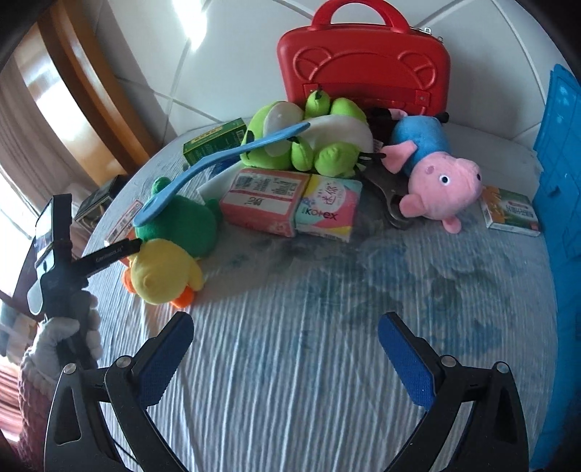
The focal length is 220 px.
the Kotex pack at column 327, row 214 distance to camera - 0.26 metres
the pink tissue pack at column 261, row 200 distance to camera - 0.28 metres
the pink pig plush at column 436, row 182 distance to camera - 0.22 metres
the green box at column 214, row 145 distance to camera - 0.42 metres
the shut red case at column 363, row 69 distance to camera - 0.23 metres
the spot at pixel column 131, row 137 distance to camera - 0.52 metres
